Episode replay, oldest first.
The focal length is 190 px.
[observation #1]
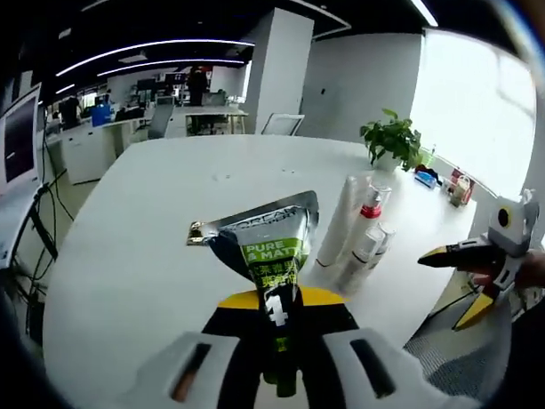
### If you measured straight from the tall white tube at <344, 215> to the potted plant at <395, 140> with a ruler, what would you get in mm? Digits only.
816

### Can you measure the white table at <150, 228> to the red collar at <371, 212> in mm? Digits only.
415

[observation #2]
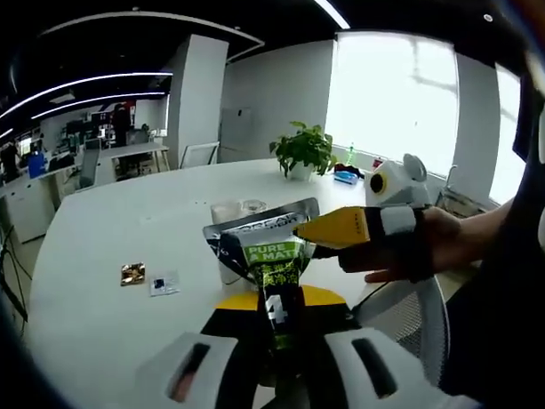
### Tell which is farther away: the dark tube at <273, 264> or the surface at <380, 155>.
surface at <380, 155>

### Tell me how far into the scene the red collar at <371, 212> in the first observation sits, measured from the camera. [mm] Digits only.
251

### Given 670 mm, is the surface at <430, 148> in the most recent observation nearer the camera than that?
No.

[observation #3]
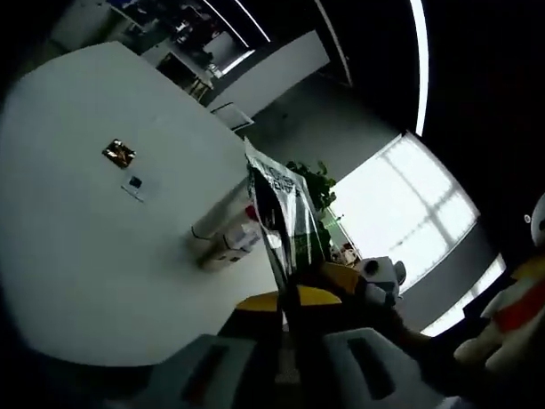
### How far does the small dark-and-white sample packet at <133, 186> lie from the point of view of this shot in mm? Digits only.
274

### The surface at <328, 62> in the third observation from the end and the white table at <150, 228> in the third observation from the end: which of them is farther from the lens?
surface at <328, 62> in the third observation from the end

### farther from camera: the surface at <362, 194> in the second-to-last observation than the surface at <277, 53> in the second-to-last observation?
No.

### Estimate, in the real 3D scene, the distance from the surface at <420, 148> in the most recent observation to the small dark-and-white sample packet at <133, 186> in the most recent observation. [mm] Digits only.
3252

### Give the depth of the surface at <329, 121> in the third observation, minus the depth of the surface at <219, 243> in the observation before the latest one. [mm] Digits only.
2843

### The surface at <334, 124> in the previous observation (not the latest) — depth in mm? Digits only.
2372

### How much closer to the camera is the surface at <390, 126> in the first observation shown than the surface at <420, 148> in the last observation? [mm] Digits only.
1366

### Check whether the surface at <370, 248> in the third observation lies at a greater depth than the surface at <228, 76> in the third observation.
No.

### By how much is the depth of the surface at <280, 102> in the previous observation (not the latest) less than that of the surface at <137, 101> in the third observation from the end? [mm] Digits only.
758

